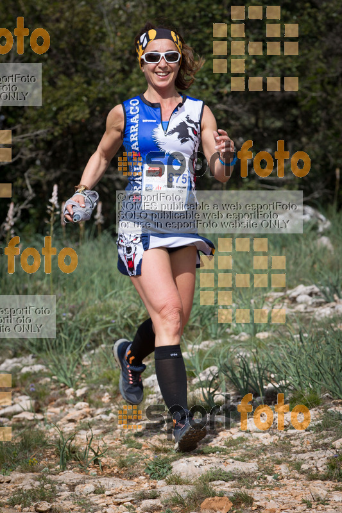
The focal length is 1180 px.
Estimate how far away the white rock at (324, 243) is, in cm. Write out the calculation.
Endpoints: (316, 240), (333, 249)
Real size ≈ 21.5 cm
Size in pixels = √((333 − 316)² + (249 − 240)²) = 19 px
Distance from the camera = focal length × real size ÷ size in pixels = 1180 × 21.5 ÷ 19 = 1335.3 cm
